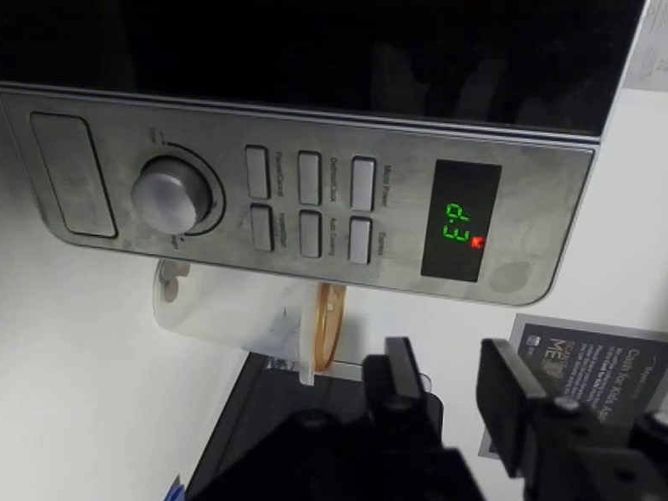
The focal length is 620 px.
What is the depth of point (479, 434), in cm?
103.8
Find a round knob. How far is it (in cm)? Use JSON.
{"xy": [170, 197], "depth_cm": 25.1}
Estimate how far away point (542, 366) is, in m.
0.914
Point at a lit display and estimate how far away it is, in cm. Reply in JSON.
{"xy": [461, 192], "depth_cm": 23.5}
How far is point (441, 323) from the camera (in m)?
0.904
